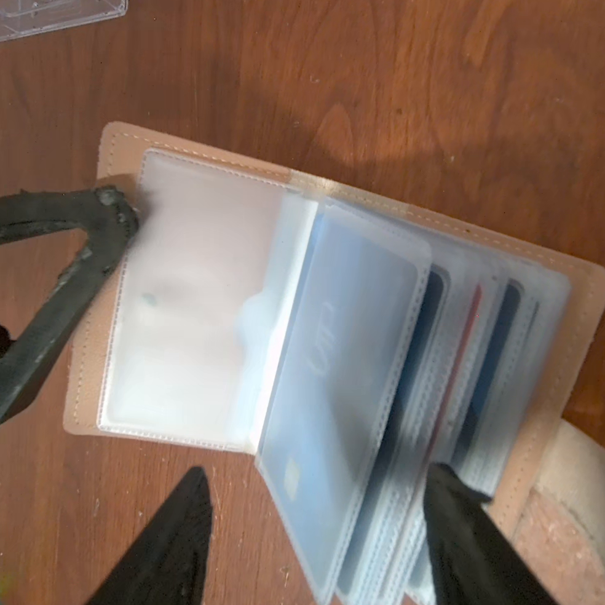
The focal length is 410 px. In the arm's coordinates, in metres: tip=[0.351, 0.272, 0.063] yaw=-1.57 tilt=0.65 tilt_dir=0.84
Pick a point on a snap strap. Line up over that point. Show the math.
Snap strap: pixel (600, 532)
Spot straight below the gripper: (347, 465)
Error right in the image ≈ 0.058 m
Error up in the image ≈ -0.020 m
Image right, in the arm's axes = (cos(yaw), sin(yaw)) = (cos(-1.57), sin(-1.57)) = (0.001, -1.000)
Image up, in the arm's axes = (-sin(yaw), cos(yaw)) = (1.000, 0.001)
Move = error right · image right + error up · image up = 0.058 · (0.001, -1.000) + (-0.020) · (1.000, 0.001) = (-0.020, -0.058) m
New position = tip + move = (0.351, 0.272) + (-0.020, -0.058) = (0.331, 0.214) m
Distance to move = √((-0.020)² + (-0.058)²) = 0.061 m
Lined up to begin with (within 0.02 m)? 0.061 ≥ 0.02, so no
